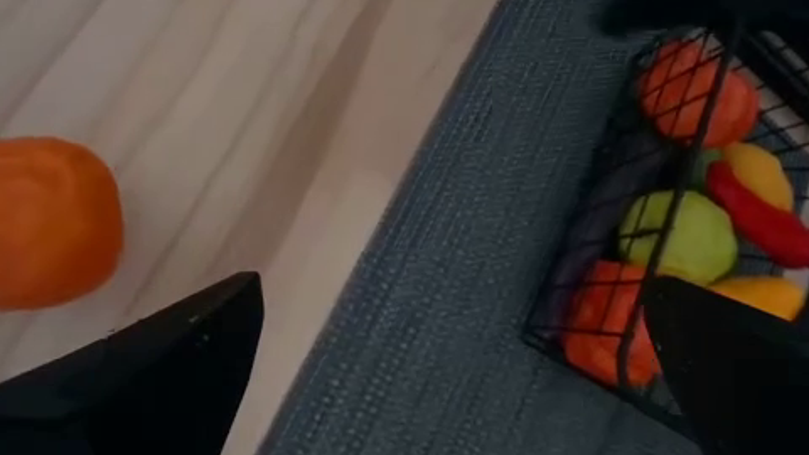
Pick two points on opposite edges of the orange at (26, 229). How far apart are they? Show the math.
Actual size ≈ 6.8 cm
Opposite edges: (17, 139), (34, 309)
Size in the image = √((34 - 17)² + (309 - 139)²) = 171 px
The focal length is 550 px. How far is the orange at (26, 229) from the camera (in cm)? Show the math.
Distance = focal length · actual size / size in the image = 550 · 6.8 / 171 = 21.9 cm
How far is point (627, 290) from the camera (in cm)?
33.1
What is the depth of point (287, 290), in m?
0.31
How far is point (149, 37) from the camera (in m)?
0.29
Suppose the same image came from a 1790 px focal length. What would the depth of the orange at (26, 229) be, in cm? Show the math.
Distance = focal length · actual size / size in the image = 1790 · 6.8 / 171 = 71.2 cm
